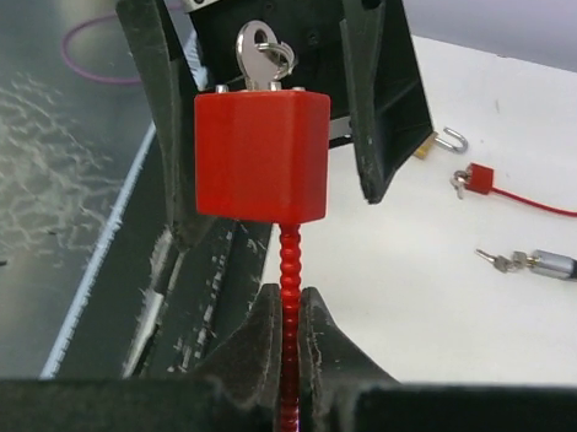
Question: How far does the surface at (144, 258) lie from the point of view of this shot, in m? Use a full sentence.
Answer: The estimated depth of the surface at (144, 258) from the camera is 0.493 m.

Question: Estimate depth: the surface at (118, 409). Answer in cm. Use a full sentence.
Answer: From where the picture was taken, the surface at (118, 409) is about 3.3 cm away.

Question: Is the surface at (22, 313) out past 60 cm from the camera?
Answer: no

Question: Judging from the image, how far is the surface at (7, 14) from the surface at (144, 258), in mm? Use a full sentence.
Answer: Between the surface at (7, 14) and the surface at (144, 258), the distance is 439 mm.

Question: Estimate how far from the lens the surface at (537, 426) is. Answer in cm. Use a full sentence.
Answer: The z-distance from the camera to the surface at (537, 426) is 3.2 cm.

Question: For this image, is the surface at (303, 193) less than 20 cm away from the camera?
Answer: yes

